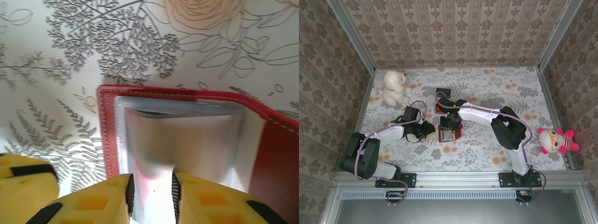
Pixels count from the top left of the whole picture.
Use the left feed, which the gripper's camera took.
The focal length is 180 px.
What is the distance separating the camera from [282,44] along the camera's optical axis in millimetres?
78

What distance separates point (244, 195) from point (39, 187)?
97 millimetres

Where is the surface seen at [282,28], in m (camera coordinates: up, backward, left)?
(0.036, -0.077, -0.056)

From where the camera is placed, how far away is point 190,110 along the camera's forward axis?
9.5 centimetres

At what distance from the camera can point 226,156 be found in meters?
0.098

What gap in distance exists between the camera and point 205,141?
0.095 meters

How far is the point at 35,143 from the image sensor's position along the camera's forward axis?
6.12 inches

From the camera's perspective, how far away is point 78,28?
0.105 meters

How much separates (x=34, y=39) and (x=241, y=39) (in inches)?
4.79

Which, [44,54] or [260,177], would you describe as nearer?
[260,177]

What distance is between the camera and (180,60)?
0.094 metres

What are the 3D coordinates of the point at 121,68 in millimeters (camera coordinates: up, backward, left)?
(25, -106, 17)

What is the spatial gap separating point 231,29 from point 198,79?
0.088ft

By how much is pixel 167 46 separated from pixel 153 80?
2.0cm

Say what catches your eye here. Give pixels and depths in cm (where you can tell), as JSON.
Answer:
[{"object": "holder", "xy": [106, 130], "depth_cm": 12.3}, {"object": "lifted clear sleeve", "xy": [187, 139]}]

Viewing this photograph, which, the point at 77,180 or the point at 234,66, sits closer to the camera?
the point at 234,66

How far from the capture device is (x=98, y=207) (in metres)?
0.067

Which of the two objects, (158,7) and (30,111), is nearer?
(158,7)
